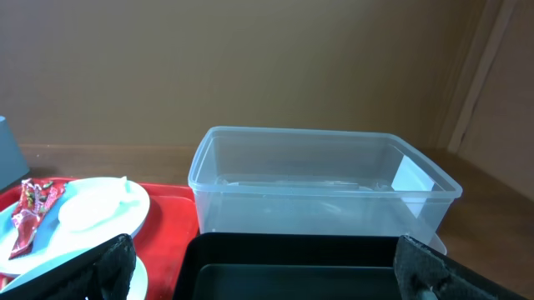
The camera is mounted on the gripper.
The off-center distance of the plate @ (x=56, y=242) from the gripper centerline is 10.1in to the left.
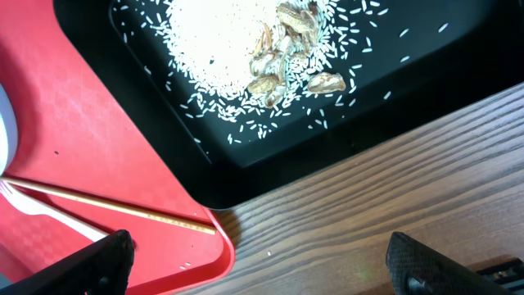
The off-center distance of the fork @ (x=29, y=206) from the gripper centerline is 9.9in to the left.
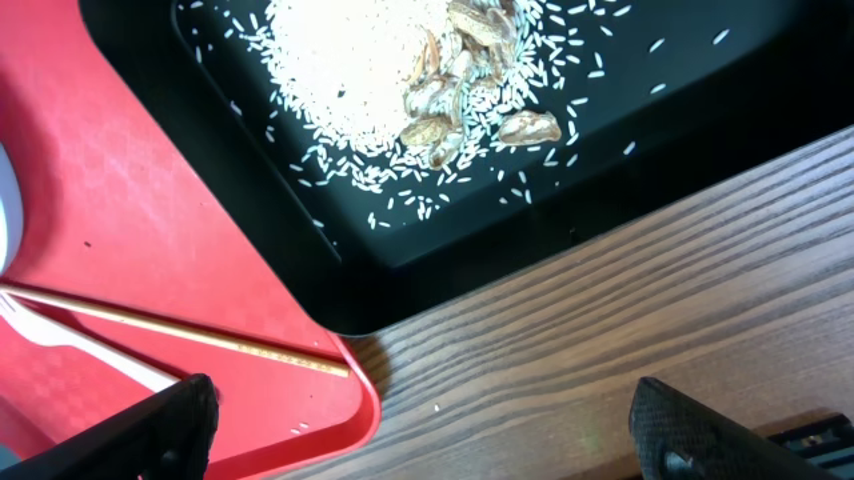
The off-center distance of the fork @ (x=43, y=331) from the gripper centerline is 10.0in to the left.
